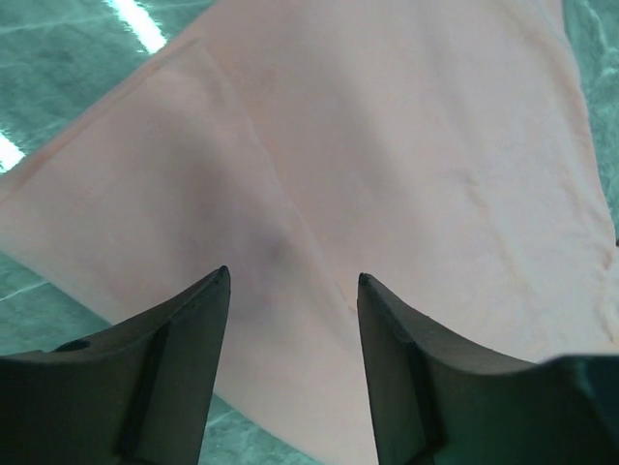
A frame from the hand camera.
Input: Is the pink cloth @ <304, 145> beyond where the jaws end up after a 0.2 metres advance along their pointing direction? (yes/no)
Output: no
